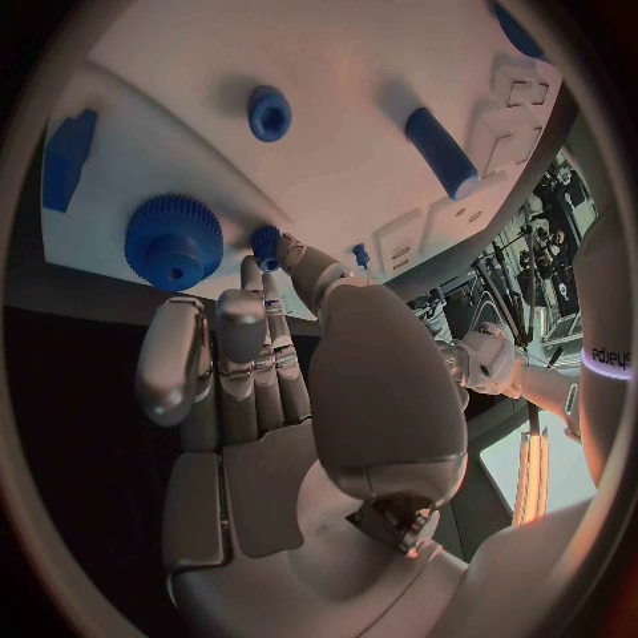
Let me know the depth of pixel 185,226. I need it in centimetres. 7.2 cm
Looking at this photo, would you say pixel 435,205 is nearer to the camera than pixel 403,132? No
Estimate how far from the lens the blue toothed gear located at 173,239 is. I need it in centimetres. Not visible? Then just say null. 7.1 cm
